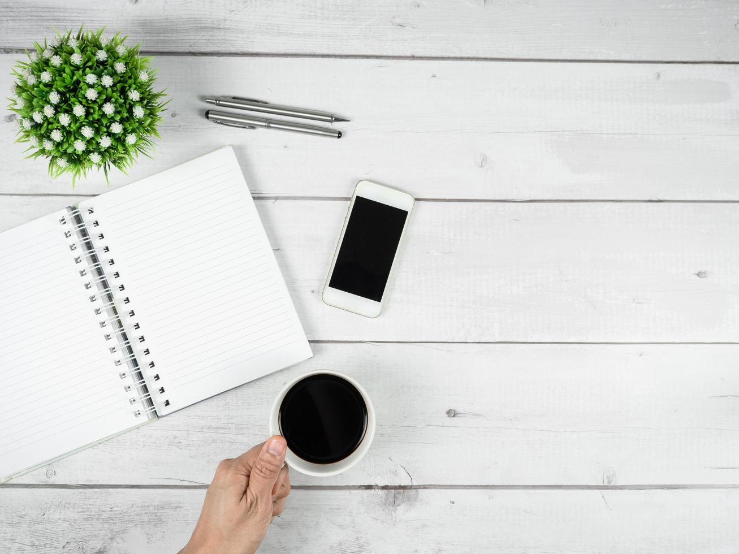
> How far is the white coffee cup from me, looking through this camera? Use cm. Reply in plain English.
The distance between the lens and the white coffee cup is 56.6 centimetres.
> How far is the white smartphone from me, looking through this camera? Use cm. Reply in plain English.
The distance between the lens and the white smartphone is 61.3 centimetres.
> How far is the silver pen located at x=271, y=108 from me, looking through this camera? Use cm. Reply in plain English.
The distance between the lens and the silver pen located at x=271, y=108 is 60.9 centimetres.
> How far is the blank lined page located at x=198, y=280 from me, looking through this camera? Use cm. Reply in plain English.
The distance between the lens and the blank lined page located at x=198, y=280 is 60.7 centimetres.
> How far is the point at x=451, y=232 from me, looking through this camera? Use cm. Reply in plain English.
The distance between the lens and the point at x=451, y=232 is 62.4 centimetres.
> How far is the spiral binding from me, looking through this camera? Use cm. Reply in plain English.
The distance between the lens and the spiral binding is 60.2 centimetres.
